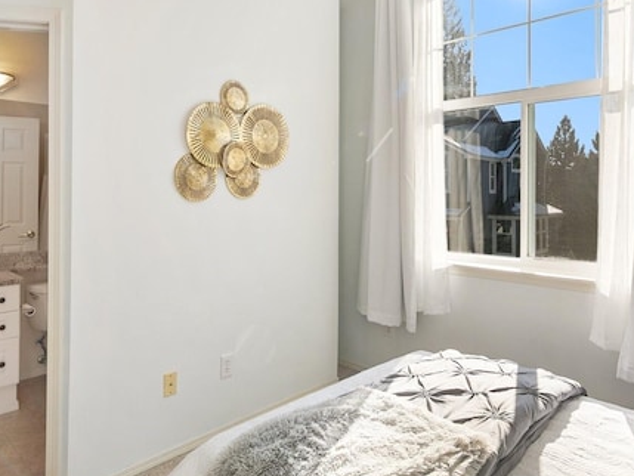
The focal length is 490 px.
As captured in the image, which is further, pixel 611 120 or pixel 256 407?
pixel 256 407

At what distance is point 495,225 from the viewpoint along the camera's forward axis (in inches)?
112

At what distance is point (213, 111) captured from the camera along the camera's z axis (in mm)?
2404

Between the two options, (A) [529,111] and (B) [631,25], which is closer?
(B) [631,25]

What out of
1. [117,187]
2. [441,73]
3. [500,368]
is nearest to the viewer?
[500,368]

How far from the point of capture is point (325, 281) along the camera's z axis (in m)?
3.13

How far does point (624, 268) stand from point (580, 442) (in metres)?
1.12

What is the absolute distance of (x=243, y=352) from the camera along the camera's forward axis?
2.61 m

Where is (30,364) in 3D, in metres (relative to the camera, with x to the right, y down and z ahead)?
(-2.04, 0.90, 3.37)

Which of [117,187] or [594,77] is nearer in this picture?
[117,187]

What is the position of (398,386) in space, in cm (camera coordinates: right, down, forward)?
(25, 47, 152)

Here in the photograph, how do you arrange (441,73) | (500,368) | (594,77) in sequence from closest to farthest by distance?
(500,368), (594,77), (441,73)

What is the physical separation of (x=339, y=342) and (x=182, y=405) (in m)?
1.49

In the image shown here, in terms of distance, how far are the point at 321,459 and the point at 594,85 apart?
7.32ft

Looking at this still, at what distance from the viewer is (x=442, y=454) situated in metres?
1.11

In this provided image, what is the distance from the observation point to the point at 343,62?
11.3 feet

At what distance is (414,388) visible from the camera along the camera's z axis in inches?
58.8

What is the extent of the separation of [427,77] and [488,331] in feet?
4.86

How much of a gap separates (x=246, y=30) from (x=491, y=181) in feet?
5.20

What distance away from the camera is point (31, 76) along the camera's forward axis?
338 centimetres

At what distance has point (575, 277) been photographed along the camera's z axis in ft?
8.08

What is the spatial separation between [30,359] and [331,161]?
2.52 m

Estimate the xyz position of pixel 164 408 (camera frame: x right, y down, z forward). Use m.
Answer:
(-0.72, 0.81, 2.25)
